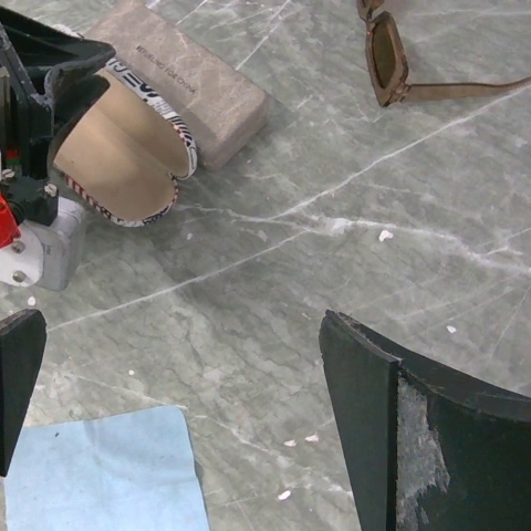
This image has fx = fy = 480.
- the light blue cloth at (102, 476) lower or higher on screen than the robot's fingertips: Lower.
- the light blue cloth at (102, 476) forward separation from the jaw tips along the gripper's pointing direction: 0.016 m.
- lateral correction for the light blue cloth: Left.
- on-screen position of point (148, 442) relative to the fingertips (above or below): Below.
